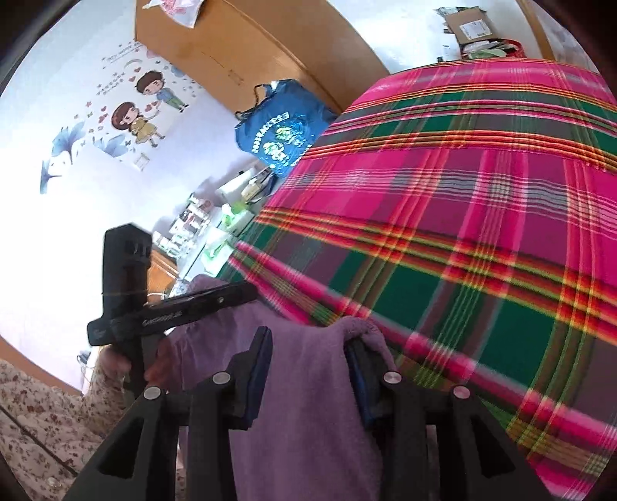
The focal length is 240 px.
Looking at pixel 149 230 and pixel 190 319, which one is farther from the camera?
pixel 149 230

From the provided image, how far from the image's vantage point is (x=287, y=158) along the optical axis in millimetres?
693

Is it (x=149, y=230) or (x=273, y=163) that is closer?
(x=273, y=163)

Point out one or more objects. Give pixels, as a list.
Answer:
- wardrobe (247, 50)

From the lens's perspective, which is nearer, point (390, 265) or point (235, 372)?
point (235, 372)

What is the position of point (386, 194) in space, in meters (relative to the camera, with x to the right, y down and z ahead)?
(0.071, -0.068, 0.196)

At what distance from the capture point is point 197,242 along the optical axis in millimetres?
1124

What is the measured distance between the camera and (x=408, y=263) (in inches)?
5.82

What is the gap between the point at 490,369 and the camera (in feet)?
0.27

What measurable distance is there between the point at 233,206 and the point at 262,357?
0.73 metres

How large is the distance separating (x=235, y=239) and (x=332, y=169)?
0.49 meters

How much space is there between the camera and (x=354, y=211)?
0.21 m

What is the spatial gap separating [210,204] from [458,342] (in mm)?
1427

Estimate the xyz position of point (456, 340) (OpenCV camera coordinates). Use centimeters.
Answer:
(7.9, 3.7, 10.2)

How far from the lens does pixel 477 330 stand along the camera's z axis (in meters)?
0.10

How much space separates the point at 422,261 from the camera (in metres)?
0.14

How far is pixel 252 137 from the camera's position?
2.116 feet

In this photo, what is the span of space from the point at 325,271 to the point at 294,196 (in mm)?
161
